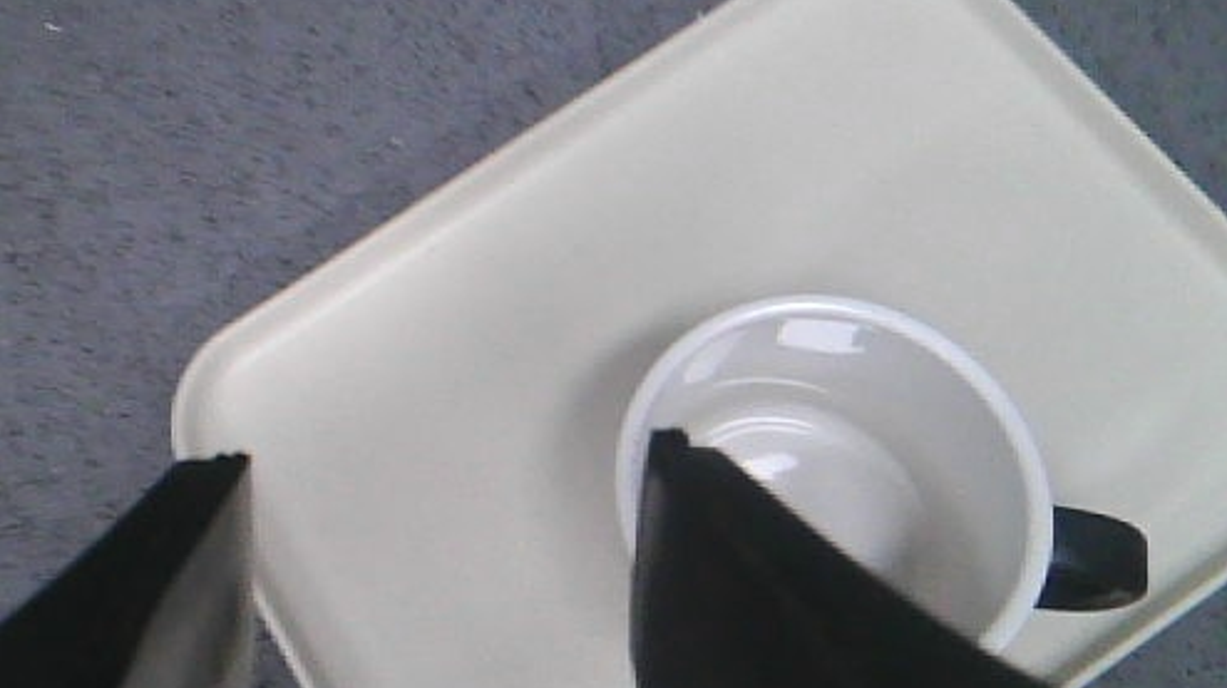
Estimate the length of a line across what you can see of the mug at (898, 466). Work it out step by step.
Physical span ~ 13.0 cm
Edge pixels: (637, 391), (1143, 537)
Span in pixels = sqrt((1143 - 637)**2 + (537 - 391)**2) = 527 px
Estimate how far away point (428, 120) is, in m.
0.424
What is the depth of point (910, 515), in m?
0.353
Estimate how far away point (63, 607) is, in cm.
8.7
